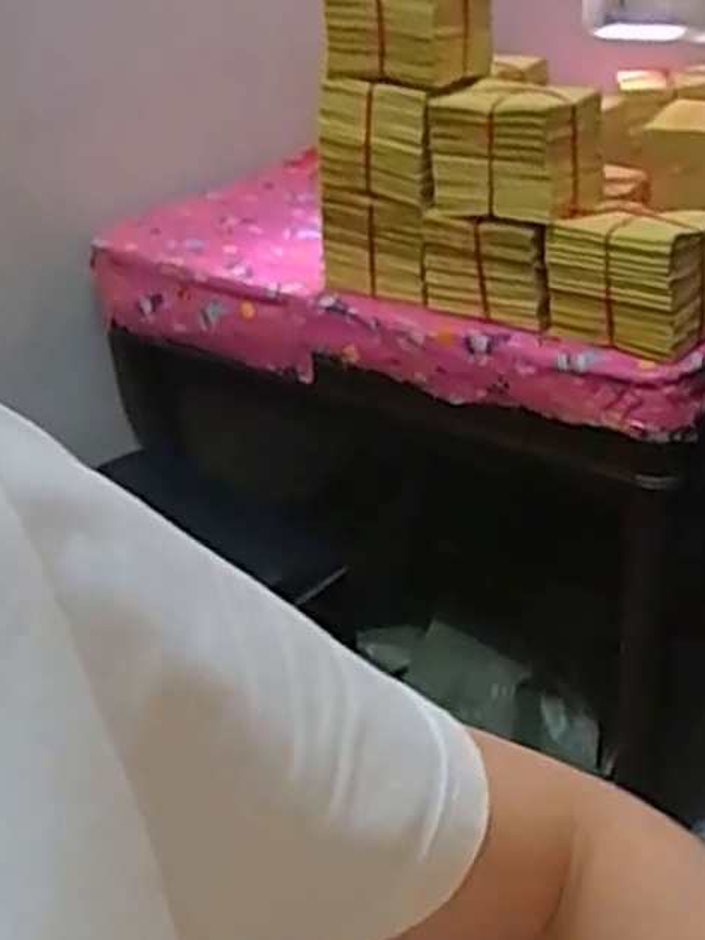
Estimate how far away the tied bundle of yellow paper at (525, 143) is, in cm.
129.8
